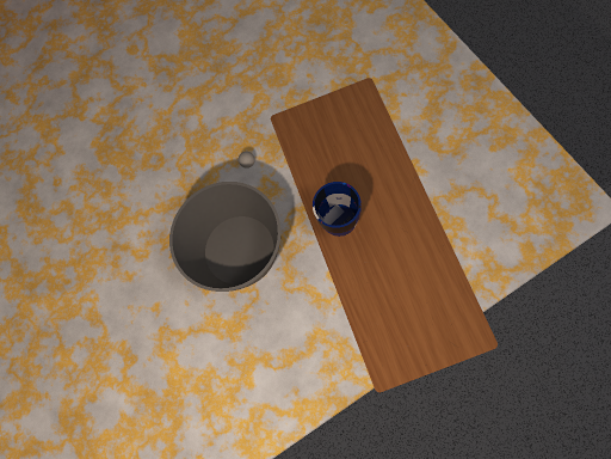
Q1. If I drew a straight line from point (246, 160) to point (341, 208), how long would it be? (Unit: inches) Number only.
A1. 7.3

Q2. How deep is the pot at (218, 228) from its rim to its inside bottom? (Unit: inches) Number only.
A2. 3.7

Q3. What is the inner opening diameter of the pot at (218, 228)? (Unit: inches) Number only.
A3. 6.5

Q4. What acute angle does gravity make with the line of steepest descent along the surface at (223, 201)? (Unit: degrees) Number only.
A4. 14

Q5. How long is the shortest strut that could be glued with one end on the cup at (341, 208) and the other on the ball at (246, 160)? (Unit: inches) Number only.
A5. 5.9

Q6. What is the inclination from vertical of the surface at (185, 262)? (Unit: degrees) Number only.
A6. 13

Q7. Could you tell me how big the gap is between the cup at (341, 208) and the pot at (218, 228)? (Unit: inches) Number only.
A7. 2.1

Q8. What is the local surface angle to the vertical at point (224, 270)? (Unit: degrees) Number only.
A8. 90

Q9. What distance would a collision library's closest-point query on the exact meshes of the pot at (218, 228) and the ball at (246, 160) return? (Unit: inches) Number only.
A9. 3.0

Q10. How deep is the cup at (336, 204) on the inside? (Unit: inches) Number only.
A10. 3.0

